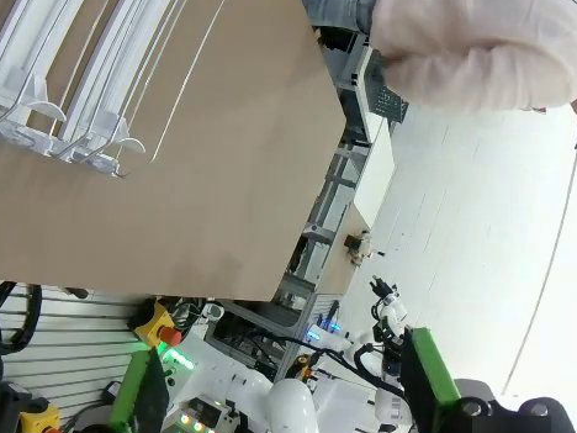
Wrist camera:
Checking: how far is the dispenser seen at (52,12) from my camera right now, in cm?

33.1 centimeters

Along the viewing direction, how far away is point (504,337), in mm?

3837 millimeters

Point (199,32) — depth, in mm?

554 millimeters

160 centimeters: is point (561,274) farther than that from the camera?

yes

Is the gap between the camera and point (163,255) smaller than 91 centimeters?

yes

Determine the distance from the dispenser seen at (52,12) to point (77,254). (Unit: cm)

28.6 centimeters

